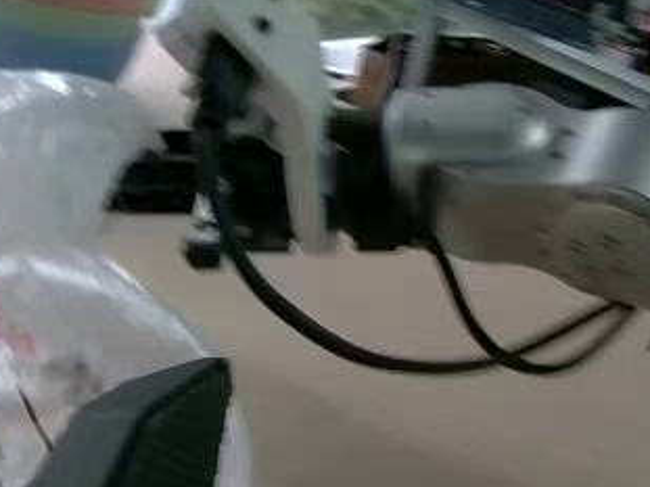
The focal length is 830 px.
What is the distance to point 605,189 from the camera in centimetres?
24.4

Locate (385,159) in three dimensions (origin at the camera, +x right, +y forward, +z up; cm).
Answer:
(2.0, 27.7, 2.7)

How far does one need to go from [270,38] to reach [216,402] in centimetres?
18.8

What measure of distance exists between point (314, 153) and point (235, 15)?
0.155 feet

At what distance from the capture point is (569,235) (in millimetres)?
263

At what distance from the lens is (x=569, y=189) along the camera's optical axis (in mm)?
251

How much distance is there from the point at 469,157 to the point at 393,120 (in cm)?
2.8

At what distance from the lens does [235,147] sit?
276 millimetres

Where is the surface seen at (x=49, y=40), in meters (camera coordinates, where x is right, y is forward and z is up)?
(-0.162, 0.520, 0.119)

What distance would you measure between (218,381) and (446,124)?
7.50 inches

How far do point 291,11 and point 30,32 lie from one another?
285 millimetres

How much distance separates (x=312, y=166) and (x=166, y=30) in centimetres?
6.0

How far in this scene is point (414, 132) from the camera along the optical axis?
0.28m

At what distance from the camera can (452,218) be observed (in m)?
0.28

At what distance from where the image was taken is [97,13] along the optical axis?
51.8 centimetres

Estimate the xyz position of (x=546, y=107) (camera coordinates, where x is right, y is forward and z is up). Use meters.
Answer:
(0.074, 0.275, 0.045)

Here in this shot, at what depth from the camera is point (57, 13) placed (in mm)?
512

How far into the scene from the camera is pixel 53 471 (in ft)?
0.23
